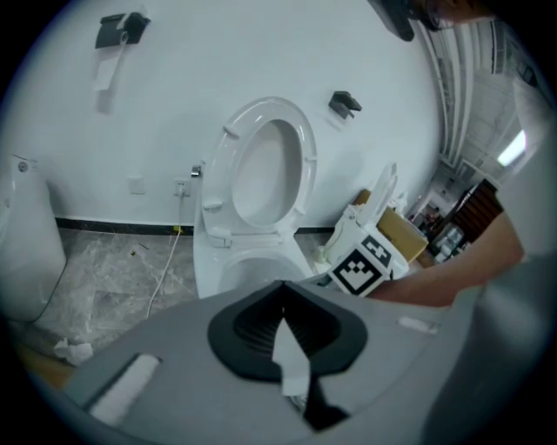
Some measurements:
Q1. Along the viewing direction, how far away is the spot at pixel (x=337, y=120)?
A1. About 66.5 cm.

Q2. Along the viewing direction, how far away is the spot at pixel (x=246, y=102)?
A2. About 46.1 cm.

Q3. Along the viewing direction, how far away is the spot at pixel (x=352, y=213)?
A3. About 91.9 cm.

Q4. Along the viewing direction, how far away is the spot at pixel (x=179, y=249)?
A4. About 67.9 cm.

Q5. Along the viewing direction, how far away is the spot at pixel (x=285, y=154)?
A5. About 39.4 cm.

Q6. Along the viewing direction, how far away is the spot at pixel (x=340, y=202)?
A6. About 124.5 cm.

